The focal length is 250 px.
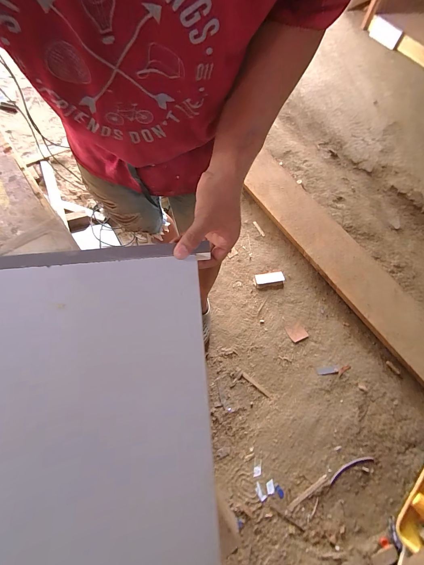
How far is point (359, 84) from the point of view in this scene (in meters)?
1.704

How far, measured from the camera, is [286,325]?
1238 mm

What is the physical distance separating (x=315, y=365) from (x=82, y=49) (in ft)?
4.152

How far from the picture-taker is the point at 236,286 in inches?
51.18

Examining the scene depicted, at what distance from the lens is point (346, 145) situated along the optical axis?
156.6cm

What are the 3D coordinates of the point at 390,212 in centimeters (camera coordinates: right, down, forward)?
(103.1, -40.6, 145.1)

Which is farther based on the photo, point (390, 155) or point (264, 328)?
point (390, 155)

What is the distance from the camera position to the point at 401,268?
130.8cm

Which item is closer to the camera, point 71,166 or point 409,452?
point 409,452

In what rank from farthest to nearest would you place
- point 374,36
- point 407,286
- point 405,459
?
point 374,36
point 407,286
point 405,459

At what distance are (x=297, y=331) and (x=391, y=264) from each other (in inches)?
24.63

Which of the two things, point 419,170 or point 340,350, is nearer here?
point 340,350

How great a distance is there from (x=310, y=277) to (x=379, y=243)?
433 millimetres

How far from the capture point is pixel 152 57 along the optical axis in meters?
0.241

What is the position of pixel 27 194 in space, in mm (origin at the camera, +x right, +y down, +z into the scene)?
(-349, -167, 475)

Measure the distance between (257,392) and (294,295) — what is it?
50.4cm

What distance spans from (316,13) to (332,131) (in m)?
1.613

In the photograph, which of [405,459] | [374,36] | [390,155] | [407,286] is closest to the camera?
[405,459]

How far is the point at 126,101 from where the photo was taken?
28.5cm

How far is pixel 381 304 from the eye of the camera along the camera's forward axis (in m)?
1.211

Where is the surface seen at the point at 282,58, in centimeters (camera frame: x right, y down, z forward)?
(8.4, -26.6, 29.9)

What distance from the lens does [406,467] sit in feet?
3.391

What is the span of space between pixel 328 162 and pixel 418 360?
117.1 centimetres
